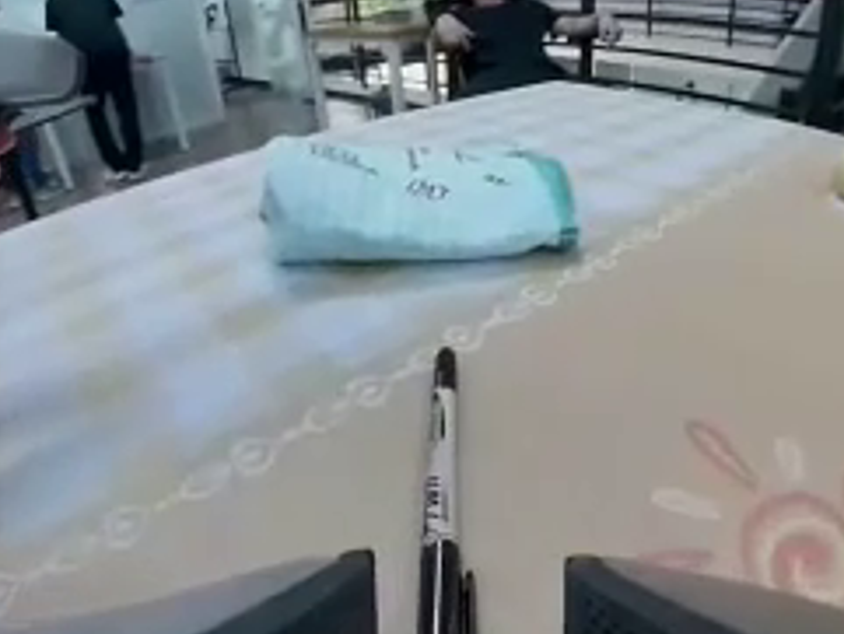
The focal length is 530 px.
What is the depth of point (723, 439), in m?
0.174
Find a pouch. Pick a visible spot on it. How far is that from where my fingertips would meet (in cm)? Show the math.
Where the fingertips would meet: pixel (431, 548), depth ≈ 10.7 cm
Pouch: pixel (414, 201), depth ≈ 29.2 cm
Forward = object depth - fingertip depth = 29.2 - 10.7 = 18.5 cm
Right of the fingertips ≈ -2.1 cm
Down from the fingertips ≈ -10.8 cm
Straight-line distance = √(forward² + right² + down²) = √(18.5² + (-2.1)² + (-10.8)²) = 21.5 cm
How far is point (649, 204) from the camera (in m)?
0.359
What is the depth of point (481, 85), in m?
1.938
